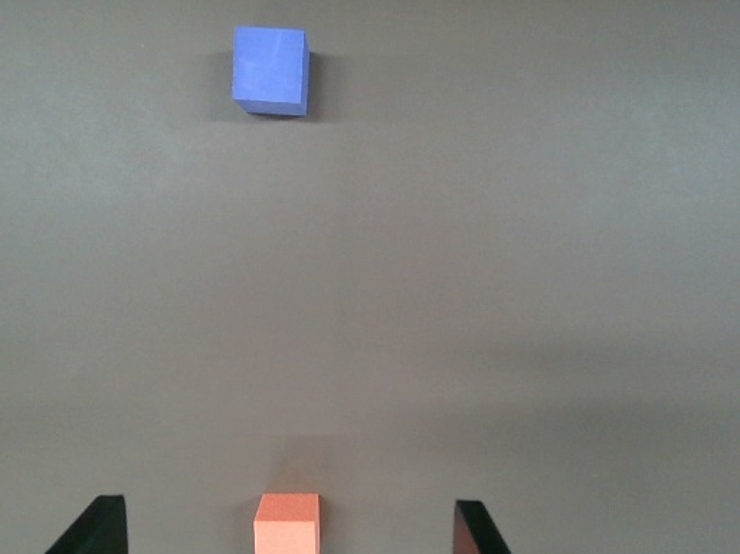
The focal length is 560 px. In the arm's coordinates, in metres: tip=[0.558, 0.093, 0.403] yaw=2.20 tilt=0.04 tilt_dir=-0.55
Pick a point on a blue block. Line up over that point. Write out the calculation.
Blue block: at (268, 56)
Going straight down, the gripper lands at: (333, 313)
Offset right in the picture ~ -0.051 m
Offset up in the picture ~ 0.231 m
Picture right, in the arm's axes = (cos(yaw), sin(yaw)) = (cos(2.20), sin(2.20)) = (-0.589, 0.808)
Picture up, in the arm's axes = (-sin(yaw), cos(yaw)) = (-0.808, -0.589)
Move = offset right * picture right + offset up * picture up = -0.051 * (-0.589, 0.808) + 0.231 * (-0.808, -0.589) = (-0.157, -0.177) m
Goal = tip + move = (0.558, 0.093) + (-0.157, -0.177) = (0.401, -0.084) m
Length of the move = sqrt((-0.157)**2 + (-0.177)**2) = 0.237 m
Lined up before the move (within 0.02 m)? 0.237 >= 0.02, so no
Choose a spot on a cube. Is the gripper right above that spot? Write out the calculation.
Cube: at (288, 517)
Going straight down, the gripper lands at: (333, 313)
Offset right in the picture ~ -0.046 m
Offset up in the picture ~ -0.202 m
Picture right, in the arm's axes = (cos(yaw), sin(yaw)) = (cos(2.20), sin(2.20)) = (-0.589, 0.808)
Picture up, in the arm's axes = (-sin(yaw), cos(yaw)) = (-0.808, -0.589)
Move = offset right * picture right + offset up * picture up = -0.046 * (-0.589, 0.808) + (-0.202) * (-0.808, -0.589) = (0.190, 0.082) m
Goal = tip + move = (0.558, 0.093) + (0.190, 0.082) = (0.748, 0.175) m
Length of the move = sqrt(0.190**2 + 0.082**2) = 0.207 m
Lined up (within 0.02 m)? 0.207 >= 0.02, so no
